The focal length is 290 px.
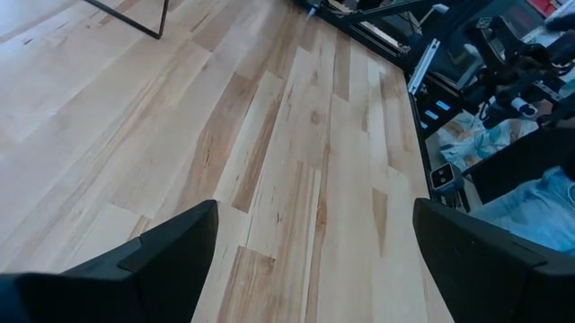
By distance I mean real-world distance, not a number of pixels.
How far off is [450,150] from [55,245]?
247.8cm

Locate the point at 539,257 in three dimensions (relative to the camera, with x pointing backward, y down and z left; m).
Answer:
(-0.062, 0.020, -0.054)

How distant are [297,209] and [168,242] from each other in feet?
1.007

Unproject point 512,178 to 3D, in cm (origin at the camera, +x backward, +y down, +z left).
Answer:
(-202.1, 10.3, -156.6)

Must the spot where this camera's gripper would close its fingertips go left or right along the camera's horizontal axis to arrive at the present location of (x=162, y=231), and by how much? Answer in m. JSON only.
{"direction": "left", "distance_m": 0.045}

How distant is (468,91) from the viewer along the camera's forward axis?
85.3 centimetres

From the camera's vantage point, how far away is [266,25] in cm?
59.7

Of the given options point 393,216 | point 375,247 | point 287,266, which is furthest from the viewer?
point 393,216

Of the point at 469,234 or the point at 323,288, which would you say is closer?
the point at 469,234

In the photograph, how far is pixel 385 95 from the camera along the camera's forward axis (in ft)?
2.228

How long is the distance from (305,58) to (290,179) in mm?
313

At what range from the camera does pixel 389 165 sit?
0.524 metres

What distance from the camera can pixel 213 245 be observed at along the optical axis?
102 millimetres

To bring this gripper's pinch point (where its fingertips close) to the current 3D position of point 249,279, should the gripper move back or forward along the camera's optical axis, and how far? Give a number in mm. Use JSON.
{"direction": "forward", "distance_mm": 187}

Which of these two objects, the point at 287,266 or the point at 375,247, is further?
the point at 375,247

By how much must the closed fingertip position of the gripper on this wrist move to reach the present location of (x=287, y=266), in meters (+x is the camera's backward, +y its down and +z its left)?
(-0.215, 0.095, 0.012)

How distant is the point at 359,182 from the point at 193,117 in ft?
0.872

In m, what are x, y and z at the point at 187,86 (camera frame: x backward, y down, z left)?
(-0.401, -0.108, 0.141)

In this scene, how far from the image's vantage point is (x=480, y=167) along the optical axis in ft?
7.339

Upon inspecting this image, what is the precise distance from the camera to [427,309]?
38.2cm

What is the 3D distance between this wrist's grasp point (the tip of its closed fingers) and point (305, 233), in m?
0.258

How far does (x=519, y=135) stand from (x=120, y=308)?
2503 mm

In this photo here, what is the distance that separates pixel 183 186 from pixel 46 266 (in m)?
0.132

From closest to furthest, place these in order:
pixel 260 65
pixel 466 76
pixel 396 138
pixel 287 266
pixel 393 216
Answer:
pixel 287 266
pixel 393 216
pixel 260 65
pixel 396 138
pixel 466 76

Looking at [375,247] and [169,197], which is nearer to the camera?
[169,197]

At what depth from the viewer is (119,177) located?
0.955 feet

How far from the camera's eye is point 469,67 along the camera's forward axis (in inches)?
84.51
